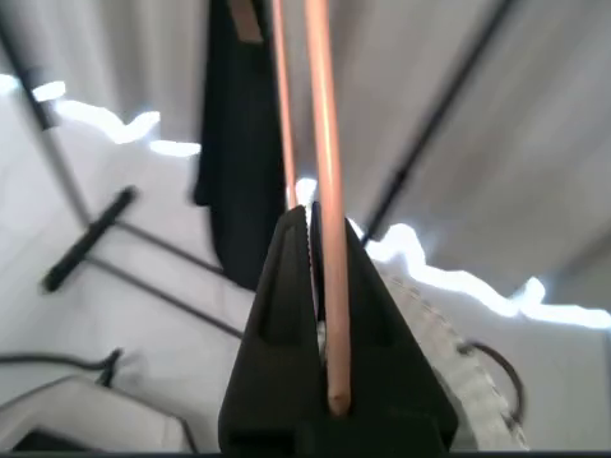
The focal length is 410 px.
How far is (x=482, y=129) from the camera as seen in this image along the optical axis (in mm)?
994

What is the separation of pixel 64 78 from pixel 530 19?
4.600ft

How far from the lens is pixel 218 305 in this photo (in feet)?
3.955

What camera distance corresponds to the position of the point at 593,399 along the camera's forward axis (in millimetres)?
1283

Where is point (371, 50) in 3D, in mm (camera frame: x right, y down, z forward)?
(147, -396, 926)

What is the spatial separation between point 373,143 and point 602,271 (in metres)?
0.742

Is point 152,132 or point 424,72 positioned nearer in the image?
point 424,72

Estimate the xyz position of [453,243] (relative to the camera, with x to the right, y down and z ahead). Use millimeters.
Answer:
(465, 45, 1334)

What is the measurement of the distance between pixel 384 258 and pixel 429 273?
15.4cm

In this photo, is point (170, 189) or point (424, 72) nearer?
point (424, 72)

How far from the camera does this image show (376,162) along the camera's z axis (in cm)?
116.6

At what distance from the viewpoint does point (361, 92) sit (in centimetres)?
101.8

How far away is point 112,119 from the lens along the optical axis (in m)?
1.412

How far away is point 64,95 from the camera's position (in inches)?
56.92

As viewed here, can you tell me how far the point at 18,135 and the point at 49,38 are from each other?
345 millimetres

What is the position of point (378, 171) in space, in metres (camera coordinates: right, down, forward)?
(0.204, -0.162, 1.184)

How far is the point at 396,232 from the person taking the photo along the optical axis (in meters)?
1.407

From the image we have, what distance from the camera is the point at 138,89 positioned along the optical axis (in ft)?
4.376

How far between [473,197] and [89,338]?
3.667ft

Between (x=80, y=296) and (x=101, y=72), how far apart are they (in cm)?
70.4

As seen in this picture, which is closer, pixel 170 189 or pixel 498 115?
pixel 498 115
